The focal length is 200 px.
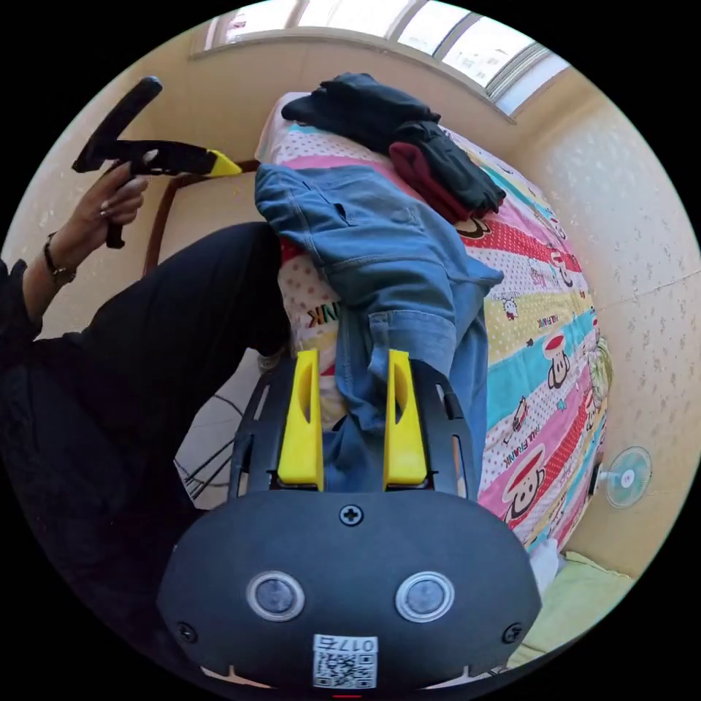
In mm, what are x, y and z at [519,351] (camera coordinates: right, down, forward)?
(313, -12, 299)

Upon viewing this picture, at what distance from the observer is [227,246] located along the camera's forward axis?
19.1 centimetres

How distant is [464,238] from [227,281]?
0.379 meters

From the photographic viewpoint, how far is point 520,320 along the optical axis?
1.021 feet

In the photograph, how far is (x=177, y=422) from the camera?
185 millimetres

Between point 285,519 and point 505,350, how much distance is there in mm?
371

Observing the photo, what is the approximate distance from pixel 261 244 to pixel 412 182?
288 millimetres

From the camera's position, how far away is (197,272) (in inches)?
6.78

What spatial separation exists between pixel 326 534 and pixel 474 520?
4.1cm

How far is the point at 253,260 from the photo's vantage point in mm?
209

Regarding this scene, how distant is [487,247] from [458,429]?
41.0 cm

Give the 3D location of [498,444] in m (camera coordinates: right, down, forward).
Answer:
(0.243, 0.141, 0.263)

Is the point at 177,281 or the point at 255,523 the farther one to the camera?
the point at 177,281

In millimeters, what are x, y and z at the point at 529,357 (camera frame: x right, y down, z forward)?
(358, -1, 312)

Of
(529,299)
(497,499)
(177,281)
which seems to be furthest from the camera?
(529,299)

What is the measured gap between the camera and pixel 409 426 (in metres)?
0.074

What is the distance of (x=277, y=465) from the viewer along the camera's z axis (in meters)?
0.062

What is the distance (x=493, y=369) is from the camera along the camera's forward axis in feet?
0.880

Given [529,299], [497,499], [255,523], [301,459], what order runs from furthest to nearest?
[529,299] → [497,499] → [301,459] → [255,523]

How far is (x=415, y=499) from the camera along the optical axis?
1.84 inches

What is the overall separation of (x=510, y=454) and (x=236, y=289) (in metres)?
0.488

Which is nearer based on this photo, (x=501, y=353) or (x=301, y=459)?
(x=301, y=459)

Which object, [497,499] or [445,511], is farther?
[497,499]
